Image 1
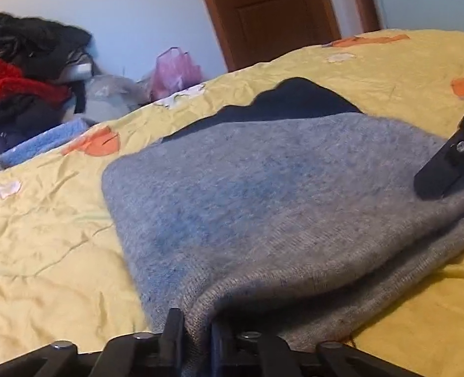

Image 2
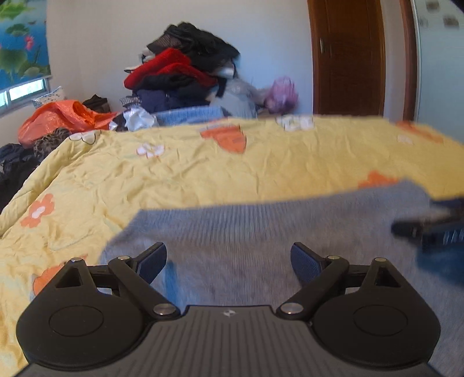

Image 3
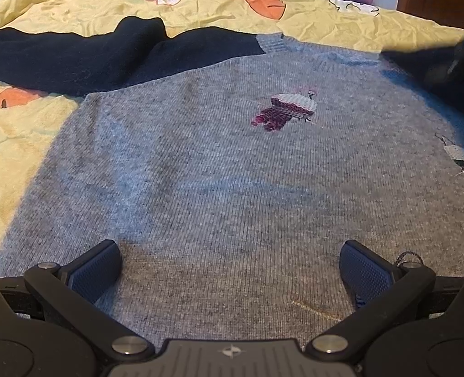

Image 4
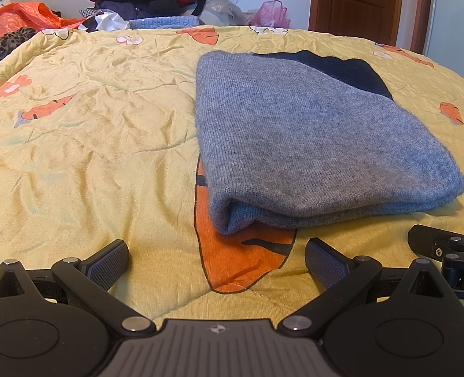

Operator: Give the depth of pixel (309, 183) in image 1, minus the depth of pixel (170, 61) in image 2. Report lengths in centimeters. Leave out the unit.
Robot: -105
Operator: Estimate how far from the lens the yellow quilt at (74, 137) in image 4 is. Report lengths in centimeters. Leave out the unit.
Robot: 22
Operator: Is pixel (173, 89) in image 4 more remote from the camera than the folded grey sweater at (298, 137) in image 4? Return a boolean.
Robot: True
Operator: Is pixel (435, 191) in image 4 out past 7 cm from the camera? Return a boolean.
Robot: True
